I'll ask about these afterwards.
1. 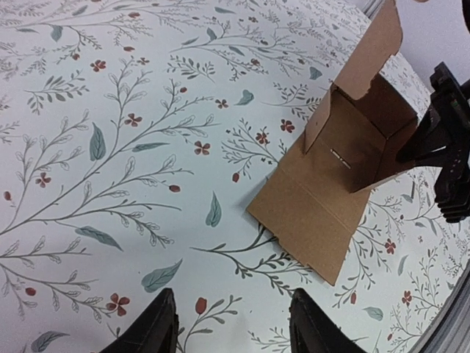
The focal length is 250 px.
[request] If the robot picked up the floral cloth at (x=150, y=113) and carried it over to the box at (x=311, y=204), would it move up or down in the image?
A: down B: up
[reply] A: down
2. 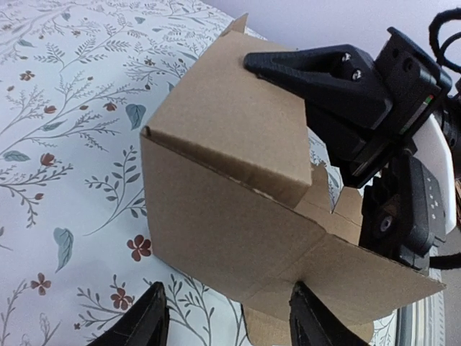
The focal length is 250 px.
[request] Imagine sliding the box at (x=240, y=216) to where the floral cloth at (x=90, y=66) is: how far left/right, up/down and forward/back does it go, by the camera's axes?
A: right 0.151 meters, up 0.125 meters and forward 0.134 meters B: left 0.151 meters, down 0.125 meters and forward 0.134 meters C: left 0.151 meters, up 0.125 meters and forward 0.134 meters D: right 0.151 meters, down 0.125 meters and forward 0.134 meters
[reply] C: left 0.151 meters, up 0.125 meters and forward 0.134 meters
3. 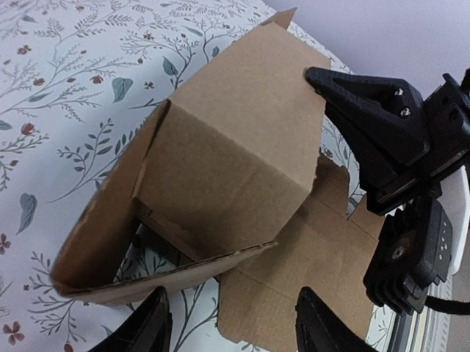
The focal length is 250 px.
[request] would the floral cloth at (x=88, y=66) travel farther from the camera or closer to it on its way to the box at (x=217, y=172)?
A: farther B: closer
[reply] B: closer
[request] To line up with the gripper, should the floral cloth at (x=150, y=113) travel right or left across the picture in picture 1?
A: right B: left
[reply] A: right
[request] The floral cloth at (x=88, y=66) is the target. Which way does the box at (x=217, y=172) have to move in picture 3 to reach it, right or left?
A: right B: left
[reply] B: left
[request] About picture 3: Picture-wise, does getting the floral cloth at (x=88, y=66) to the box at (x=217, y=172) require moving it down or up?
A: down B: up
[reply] A: down
